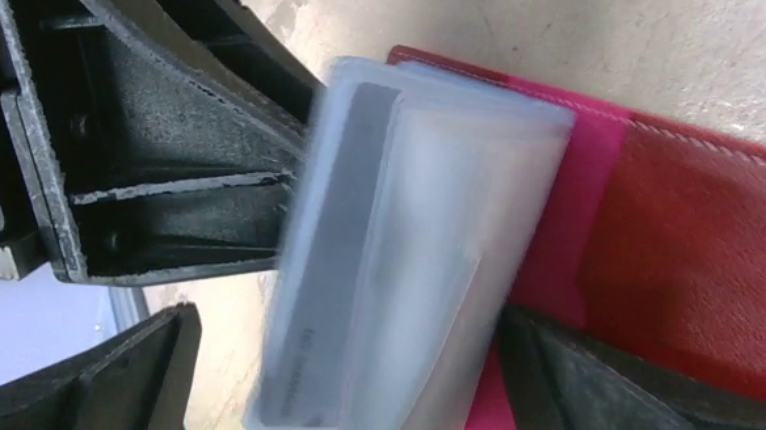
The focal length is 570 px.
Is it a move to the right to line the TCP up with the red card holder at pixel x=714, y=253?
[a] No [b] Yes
b
